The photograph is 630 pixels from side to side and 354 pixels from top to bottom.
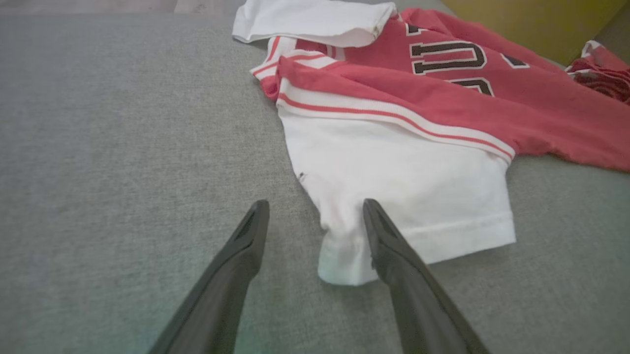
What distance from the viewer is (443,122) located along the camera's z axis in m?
0.161

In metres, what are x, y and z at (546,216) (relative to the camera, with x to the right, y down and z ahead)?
(0.151, 0.018, 0.152)

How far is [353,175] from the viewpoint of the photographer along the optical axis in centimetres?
12.7

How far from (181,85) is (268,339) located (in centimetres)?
16.0

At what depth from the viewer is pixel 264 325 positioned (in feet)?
0.296

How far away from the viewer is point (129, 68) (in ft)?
0.528

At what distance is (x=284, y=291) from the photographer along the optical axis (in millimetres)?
98

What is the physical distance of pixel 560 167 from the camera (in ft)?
0.612

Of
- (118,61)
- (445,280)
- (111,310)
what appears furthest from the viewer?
(118,61)

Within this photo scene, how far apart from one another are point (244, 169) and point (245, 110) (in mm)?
48

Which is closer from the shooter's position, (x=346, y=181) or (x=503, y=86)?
(x=346, y=181)

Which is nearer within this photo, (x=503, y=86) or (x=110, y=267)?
(x=110, y=267)

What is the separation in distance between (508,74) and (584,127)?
8.6cm

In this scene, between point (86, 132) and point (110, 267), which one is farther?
point (86, 132)

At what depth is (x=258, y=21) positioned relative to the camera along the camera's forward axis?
0.209 metres

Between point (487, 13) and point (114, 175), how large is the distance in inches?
32.05

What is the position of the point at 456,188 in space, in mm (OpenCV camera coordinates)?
(74, 0, 126)

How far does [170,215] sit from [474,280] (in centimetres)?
14.7

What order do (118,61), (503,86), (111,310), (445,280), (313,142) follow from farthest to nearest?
1. (503,86)
2. (118,61)
3. (313,142)
4. (445,280)
5. (111,310)

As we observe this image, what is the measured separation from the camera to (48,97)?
0.434ft

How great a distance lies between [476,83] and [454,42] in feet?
0.127

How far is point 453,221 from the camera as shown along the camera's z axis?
120 mm

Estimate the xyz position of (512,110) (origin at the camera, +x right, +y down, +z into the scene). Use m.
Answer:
(0.152, -0.060, 0.181)
